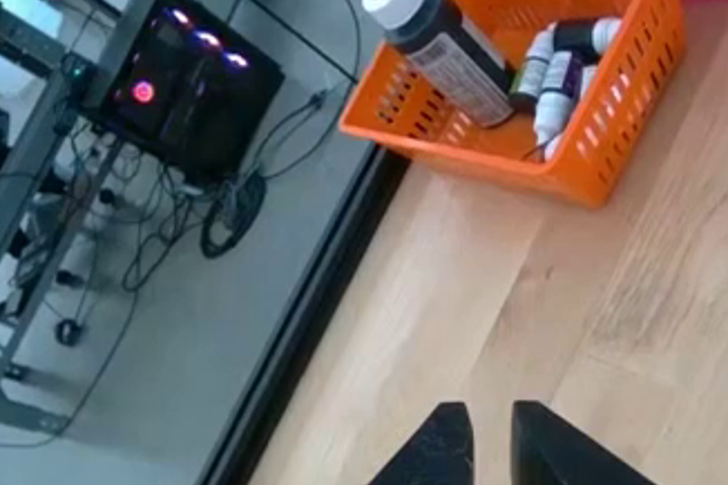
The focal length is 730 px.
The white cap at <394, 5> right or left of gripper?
left
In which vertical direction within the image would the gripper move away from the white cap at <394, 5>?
down
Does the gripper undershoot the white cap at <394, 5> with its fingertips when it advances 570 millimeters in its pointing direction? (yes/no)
No
